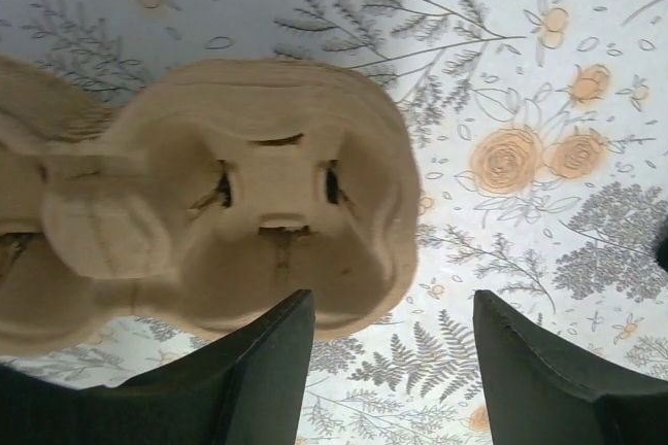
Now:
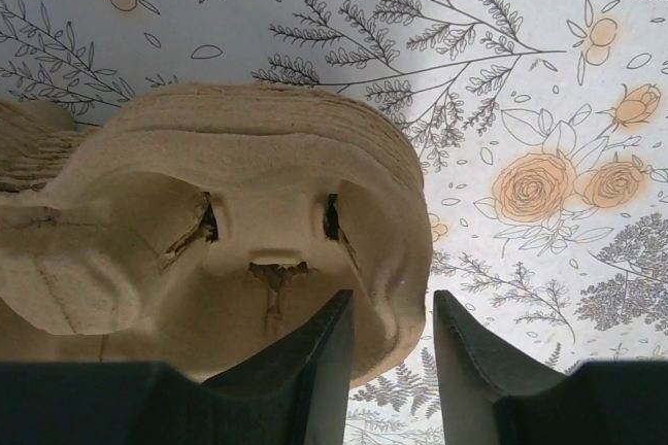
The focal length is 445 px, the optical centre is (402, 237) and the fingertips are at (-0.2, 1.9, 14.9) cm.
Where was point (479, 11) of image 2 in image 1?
[451, 4]
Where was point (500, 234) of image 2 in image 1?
[480, 206]
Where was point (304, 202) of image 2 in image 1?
[308, 167]
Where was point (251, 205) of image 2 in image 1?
[261, 171]
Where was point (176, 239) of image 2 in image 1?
[198, 198]
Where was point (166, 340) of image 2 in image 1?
[188, 291]
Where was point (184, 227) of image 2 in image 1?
[204, 189]
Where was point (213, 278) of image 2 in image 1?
[225, 243]
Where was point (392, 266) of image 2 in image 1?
[388, 205]
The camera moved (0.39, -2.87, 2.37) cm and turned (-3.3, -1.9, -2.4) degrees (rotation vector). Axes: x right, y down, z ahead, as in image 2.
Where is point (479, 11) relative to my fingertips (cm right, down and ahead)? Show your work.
In image 1: (451, 4)
Lens distortion: small
With the camera's turn undone = (451, 4) rotated by (3.3, 1.9, 2.4) degrees = (479, -28)
Shift in y = -28 - 11 = -39 px
Pixels from centre = -28 - 237 = -265 px
Depth = (focal length * move down - pixels from centre * move ahead) / shift = (445 * (-2.87) - (-265) * 2.37) / (-39) = (-1277.15 - (-628.05)) / (-39) = -649.1 / (-39) = 16.6 cm
Right of the camera = (x - centre x) * depth / focal length = (479 - 402) * 16.6 / 445 = 2.9 cm
Down from the camera = (y - centre y) * depth / focal length = (11 - 237) * 16.6 / 445 = -8.4 cm
Offset = (right, down, depth) - fingertips = (2.9, -8.4, 16.6) - (-0.2, 1.9, 14.9) = (3.1, -10.3, 1.7) cm
Would closing now pinch that exact spot? no
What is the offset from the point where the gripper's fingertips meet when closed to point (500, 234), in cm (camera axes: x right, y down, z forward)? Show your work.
In image 1: (480, 206)
Lens distortion: small
With the camera's turn undone = (480, 206) rotated by (3.3, 1.9, 2.4) degrees = (498, 183)
Shift in y = 183 - 234 = -51 px
Pixels from centre = 183 - 237 = -54 px
Depth = (focal length * move down - pixels from centre * move ahead) / shift = (445 * (-2.87) - (-54) * 2.37) / (-51) = (-1277.15 - (-127.98)) / (-51) = -1149.17 / (-51) = 22.5 cm
Right of the camera = (x - centre x) * depth / focal length = (500 - 402) * 22.5 / 445 = 5.0 cm
Down from the camera = (y - centre y) * depth / focal length = (234 - 237) * 22.5 / 445 = -0.2 cm
Offset = (right, down, depth) - fingertips = (5.0, -0.2, 22.5) - (-0.2, 1.9, 14.9) = (5.2, -2.1, 7.6) cm
Would closing now pinch that exact spot? no
